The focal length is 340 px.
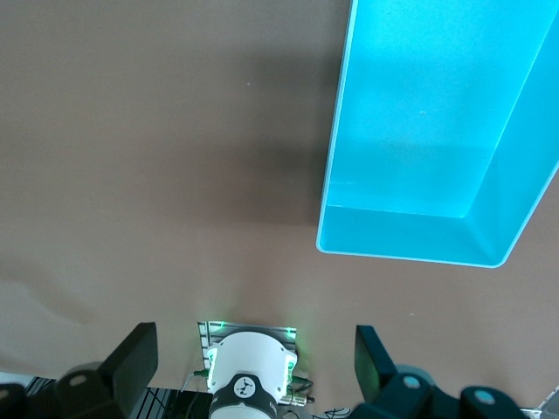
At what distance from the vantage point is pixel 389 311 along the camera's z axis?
623 mm

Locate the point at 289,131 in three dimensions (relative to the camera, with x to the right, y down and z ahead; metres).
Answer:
(0.011, -0.106, 0.452)

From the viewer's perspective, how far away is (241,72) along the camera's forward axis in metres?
0.417

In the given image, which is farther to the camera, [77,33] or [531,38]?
[77,33]

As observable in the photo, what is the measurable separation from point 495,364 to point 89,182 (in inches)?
32.90

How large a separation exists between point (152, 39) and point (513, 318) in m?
0.735

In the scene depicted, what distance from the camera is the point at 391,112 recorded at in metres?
0.430

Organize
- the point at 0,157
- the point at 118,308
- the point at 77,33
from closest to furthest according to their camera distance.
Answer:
the point at 77,33, the point at 0,157, the point at 118,308

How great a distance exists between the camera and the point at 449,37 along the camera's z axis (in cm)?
38.1

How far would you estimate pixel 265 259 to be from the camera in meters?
0.576

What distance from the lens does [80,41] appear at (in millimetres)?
409

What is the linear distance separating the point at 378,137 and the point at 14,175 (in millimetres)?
548

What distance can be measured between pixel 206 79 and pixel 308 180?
0.192 meters

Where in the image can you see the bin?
(336, 166)

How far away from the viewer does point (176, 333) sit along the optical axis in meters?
0.698

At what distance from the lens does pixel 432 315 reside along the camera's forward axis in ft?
2.039

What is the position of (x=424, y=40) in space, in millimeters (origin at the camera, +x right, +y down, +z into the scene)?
(163, -196, 384)

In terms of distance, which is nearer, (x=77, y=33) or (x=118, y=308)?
(x=77, y=33)
